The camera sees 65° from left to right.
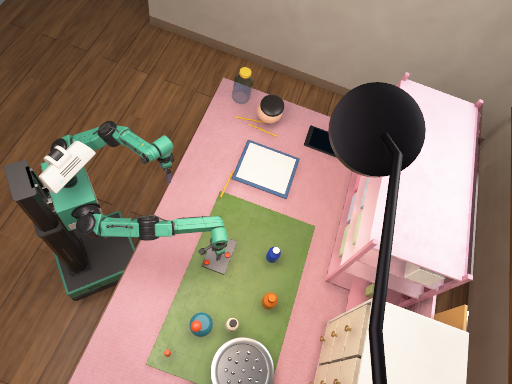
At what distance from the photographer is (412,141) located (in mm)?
1085

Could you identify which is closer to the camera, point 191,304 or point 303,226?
point 191,304

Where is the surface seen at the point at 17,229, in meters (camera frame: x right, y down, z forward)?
(-1.567, 0.246, 2.651)

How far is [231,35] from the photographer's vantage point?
136.74 inches

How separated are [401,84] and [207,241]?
4.013 ft

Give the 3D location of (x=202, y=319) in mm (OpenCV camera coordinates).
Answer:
(-236, 563, 1782)

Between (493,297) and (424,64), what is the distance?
5.784 feet

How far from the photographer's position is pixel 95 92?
3.23 meters

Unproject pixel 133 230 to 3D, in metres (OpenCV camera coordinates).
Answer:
(-0.496, 0.156, 1.635)

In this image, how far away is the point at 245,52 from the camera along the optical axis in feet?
11.76

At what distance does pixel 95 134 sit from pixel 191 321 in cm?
92.4

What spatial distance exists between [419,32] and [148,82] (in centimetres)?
213.8

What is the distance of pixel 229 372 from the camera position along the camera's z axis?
5.735ft

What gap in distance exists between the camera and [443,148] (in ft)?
5.99

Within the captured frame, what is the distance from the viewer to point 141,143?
163.0 cm

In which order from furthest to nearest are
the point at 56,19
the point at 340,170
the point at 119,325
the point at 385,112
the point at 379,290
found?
the point at 56,19, the point at 340,170, the point at 119,325, the point at 385,112, the point at 379,290

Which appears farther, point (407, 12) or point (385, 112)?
point (407, 12)

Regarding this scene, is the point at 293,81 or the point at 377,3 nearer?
the point at 377,3

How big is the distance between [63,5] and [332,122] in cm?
348.3

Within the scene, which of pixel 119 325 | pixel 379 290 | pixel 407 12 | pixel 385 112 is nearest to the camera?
pixel 379 290

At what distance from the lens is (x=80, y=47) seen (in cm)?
341.4

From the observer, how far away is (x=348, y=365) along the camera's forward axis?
1450mm

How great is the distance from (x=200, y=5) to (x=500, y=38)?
2252 millimetres
